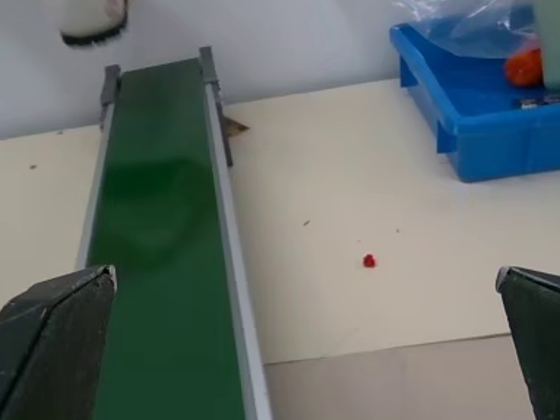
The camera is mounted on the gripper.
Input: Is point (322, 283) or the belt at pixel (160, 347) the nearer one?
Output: the belt at pixel (160, 347)
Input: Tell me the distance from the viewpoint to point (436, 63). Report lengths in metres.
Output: 0.589 m
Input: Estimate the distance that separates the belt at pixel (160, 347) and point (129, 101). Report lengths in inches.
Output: 12.8 in
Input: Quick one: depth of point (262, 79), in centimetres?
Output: 64.5 cm
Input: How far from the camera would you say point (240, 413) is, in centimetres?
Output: 22.4 cm
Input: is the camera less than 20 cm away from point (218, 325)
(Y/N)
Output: N
